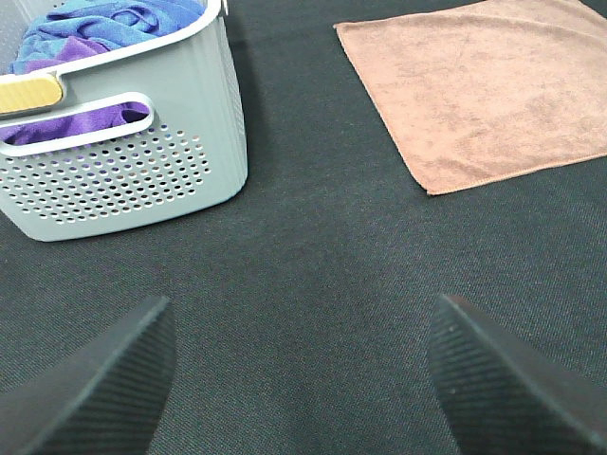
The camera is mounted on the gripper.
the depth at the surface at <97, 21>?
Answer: 0.525 metres
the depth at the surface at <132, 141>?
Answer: 0.386 metres
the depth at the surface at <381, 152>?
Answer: 0.510 metres
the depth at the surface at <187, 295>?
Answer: 0.419 metres
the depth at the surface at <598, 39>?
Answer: 0.599 metres
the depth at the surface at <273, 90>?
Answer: 0.599 metres
